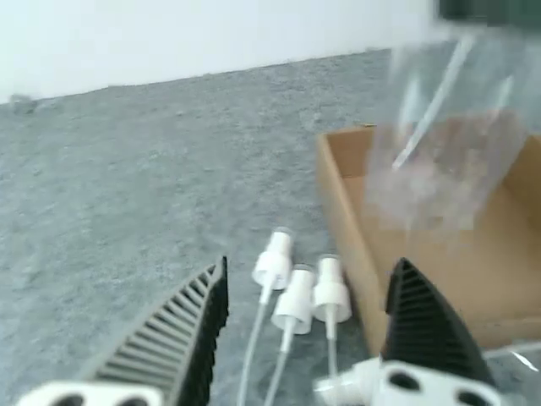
the spot at pixel (533, 312) vs the spot at pixel (128, 157) nearer camera: The spot at pixel (533, 312)
more distant of the spot at pixel (306, 26) / the box wall at (347, 220): The spot at pixel (306, 26)
depth at the spot at pixel (248, 192): 36.7 cm
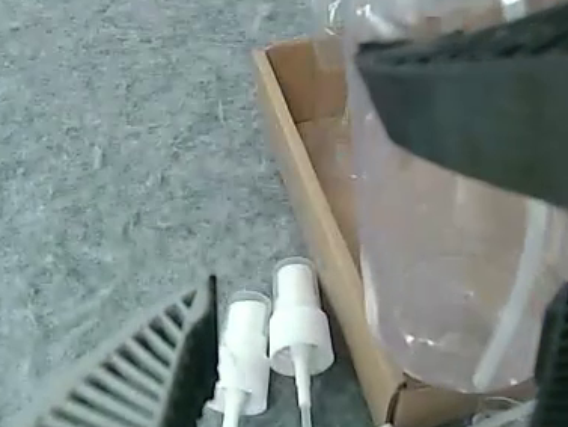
the spot at pixel (172, 314) vs the spot at pixel (133, 196) nearer camera: The spot at pixel (172, 314)
depth at the counter at (39, 119): 31.6 cm
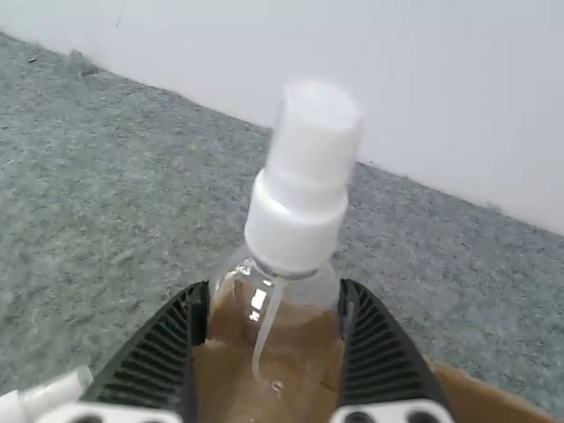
the spot at pixel (496, 161) vs the spot at pixel (126, 293) nearer camera: The spot at pixel (126, 293)
depth at the spot at pixel (217, 32): 32.3 cm
